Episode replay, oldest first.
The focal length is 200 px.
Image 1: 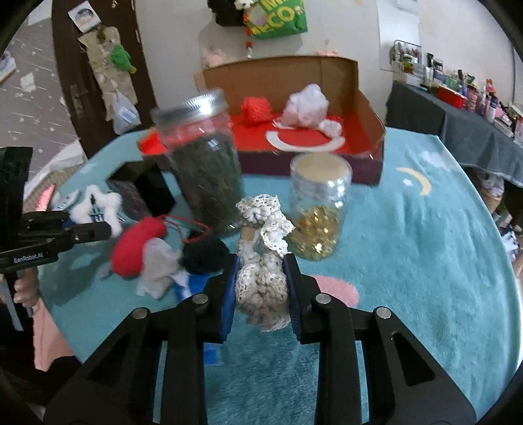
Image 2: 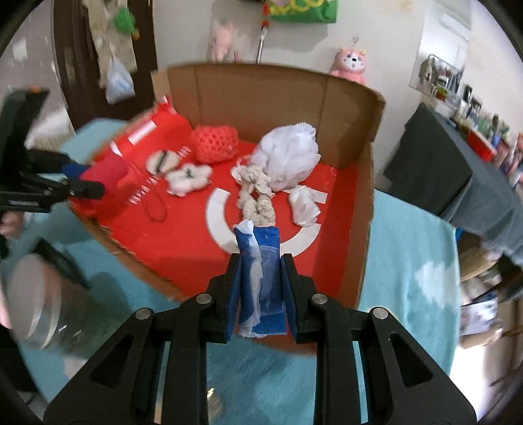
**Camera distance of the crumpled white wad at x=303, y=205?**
About 22.1 cm

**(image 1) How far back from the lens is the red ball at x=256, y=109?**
About 35.6 cm

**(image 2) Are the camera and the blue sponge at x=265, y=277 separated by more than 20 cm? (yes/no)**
No

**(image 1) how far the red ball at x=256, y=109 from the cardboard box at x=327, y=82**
About 16.8 cm

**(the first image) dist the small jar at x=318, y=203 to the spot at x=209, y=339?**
About 9.8 cm

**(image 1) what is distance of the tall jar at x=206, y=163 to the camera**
About 14.0 cm

